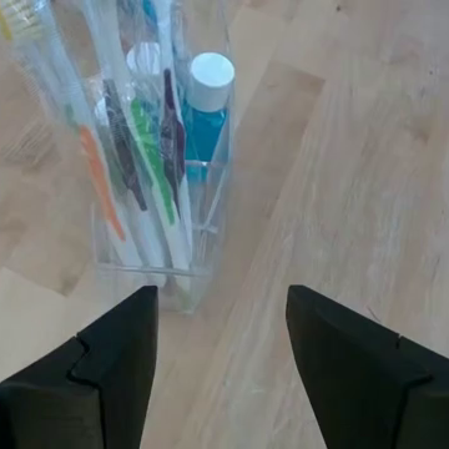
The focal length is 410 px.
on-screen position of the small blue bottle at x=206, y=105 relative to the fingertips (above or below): Above
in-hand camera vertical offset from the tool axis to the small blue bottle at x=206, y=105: Up by 1.7 inches
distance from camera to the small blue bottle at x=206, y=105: 8.2 inches
